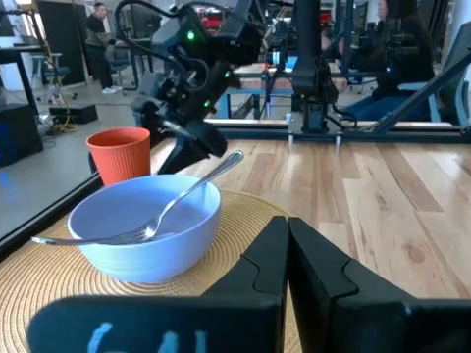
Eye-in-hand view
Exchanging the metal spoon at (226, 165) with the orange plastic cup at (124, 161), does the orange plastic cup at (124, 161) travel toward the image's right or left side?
right
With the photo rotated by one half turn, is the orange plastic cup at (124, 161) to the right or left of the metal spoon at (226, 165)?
right
